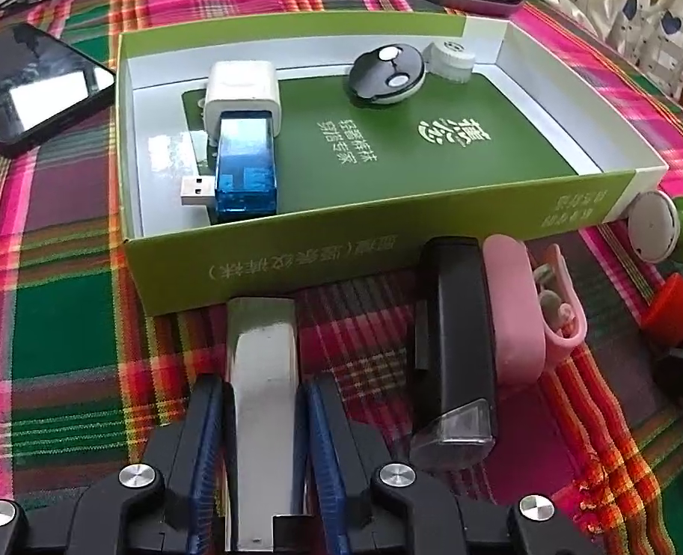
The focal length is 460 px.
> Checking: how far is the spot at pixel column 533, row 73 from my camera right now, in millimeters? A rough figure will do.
The depth is 252 mm.
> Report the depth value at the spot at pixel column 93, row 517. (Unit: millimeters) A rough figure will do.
It's 59 mm away.
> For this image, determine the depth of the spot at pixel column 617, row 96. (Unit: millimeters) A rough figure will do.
The camera is 303 mm from the spot at pixel column 617, row 96.
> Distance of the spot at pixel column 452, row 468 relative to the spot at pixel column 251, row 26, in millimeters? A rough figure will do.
Just about 214 mm.
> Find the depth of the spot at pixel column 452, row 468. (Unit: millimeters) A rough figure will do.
Roughly 117 mm.
